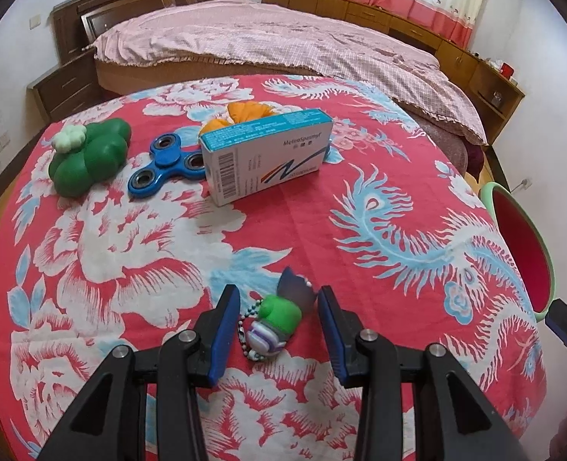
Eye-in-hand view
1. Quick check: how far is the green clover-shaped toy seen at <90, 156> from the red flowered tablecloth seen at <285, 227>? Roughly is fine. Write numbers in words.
seventeen centimetres
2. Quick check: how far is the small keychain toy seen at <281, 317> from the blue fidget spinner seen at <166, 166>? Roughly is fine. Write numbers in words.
fourteen centimetres
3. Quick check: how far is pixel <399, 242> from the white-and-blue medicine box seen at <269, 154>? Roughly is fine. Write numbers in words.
eleven centimetres
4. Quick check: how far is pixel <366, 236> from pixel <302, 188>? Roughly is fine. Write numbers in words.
six centimetres
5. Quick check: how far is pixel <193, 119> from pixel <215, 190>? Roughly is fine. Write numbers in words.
twelve centimetres
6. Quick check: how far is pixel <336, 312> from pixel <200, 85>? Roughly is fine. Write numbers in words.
thirty-one centimetres
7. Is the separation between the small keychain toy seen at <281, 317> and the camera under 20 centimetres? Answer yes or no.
yes
